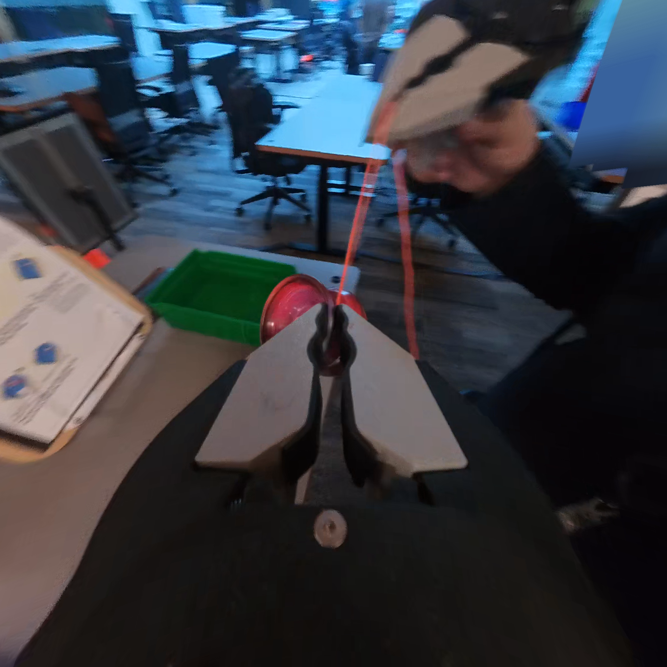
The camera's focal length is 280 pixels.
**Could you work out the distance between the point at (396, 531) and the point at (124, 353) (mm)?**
698

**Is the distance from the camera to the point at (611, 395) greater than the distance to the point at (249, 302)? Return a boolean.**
False

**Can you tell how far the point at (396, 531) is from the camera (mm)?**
49

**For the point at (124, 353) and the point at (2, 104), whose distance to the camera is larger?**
point at (2, 104)

